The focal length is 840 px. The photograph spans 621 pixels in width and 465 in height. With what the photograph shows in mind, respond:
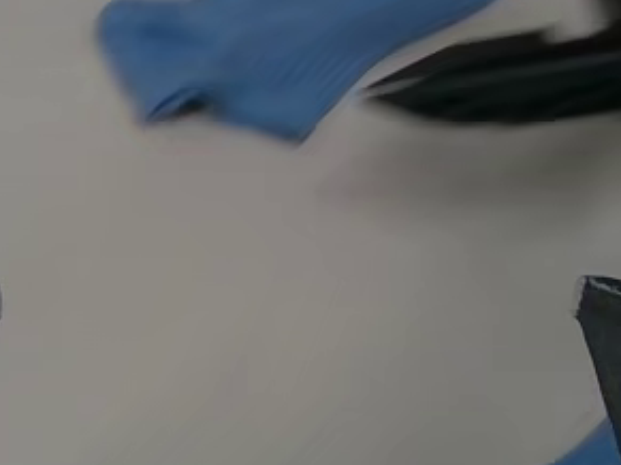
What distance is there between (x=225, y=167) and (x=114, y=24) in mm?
88

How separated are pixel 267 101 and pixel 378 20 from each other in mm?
80

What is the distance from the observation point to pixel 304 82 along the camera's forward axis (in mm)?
311

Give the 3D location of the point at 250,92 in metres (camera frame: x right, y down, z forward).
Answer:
(-0.021, -0.049, 0.298)

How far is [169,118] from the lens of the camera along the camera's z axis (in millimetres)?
292

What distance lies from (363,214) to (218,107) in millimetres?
67

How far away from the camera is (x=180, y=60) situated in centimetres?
30.5

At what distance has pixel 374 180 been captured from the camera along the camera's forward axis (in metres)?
0.28

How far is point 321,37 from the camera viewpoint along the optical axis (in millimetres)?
334

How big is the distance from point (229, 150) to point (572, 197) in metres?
0.11

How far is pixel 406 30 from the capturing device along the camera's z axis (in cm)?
35.3

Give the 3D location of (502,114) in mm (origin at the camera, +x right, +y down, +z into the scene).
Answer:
(54, -34, 247)

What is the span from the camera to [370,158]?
0.29 m

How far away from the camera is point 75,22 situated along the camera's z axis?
335mm

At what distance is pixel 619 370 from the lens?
96 mm

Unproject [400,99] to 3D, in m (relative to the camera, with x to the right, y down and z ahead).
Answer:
(0.025, -0.038, 0.243)
